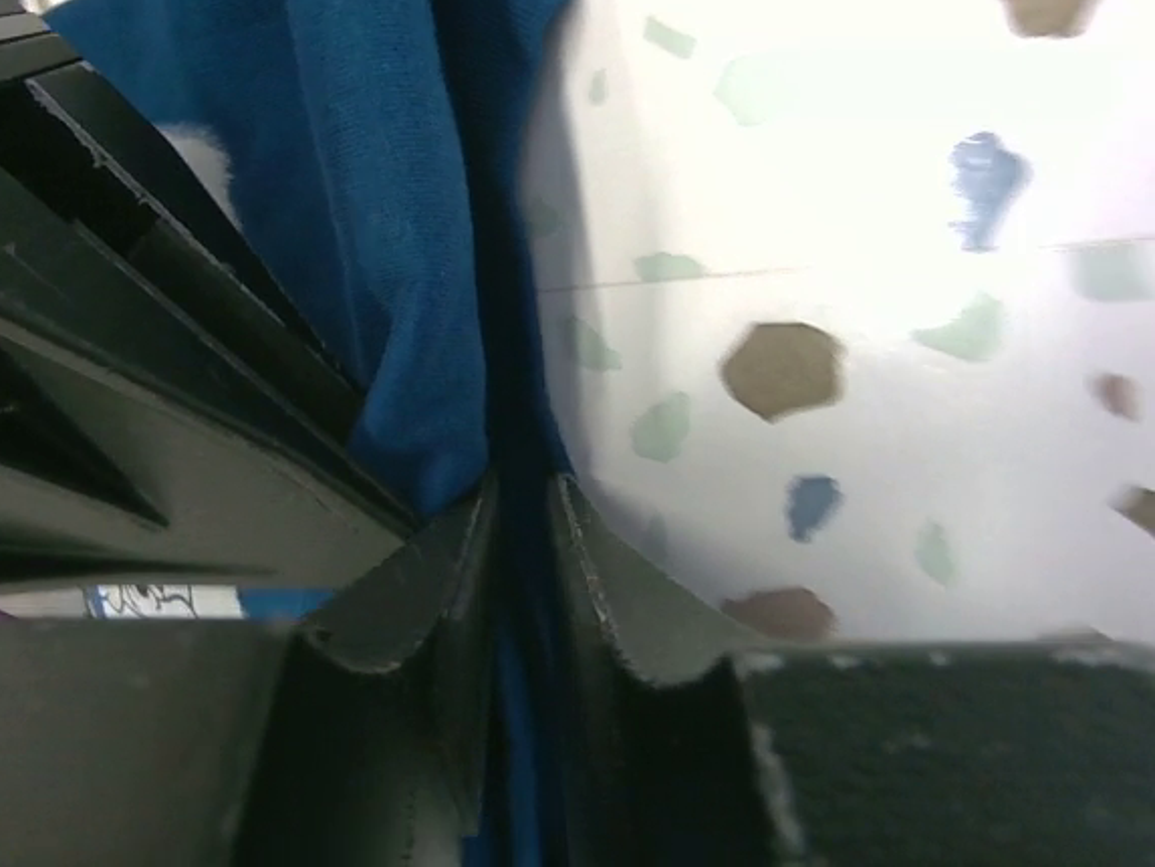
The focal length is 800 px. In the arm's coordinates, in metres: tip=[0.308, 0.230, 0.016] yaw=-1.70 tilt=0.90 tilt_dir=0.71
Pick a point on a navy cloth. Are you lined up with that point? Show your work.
Navy cloth: pixel (351, 41)
Spot straight below the gripper: (518, 490)
Error right in the picture ≈ -0.016 m
Error up in the picture ≈ 0.078 m
Picture right, in the arm's axes = (cos(yaw), sin(yaw)) = (cos(-1.70), sin(-1.70)) = (-0.129, -0.992)
Picture up, in the arm's axes = (-sin(yaw), cos(yaw)) = (0.992, -0.129)
Move = error right · picture right + error up · picture up = -0.016 · (-0.129, -0.992) + 0.078 · (0.992, -0.129) = (0.079, 0.006) m
New position = tip + move = (0.308, 0.230) + (0.079, 0.006) = (0.387, 0.236) m
Distance to move = √(0.079² + 0.006²) = 0.079 m
Lined up (within 0.02 m)? 0.079 ≥ 0.02, so no
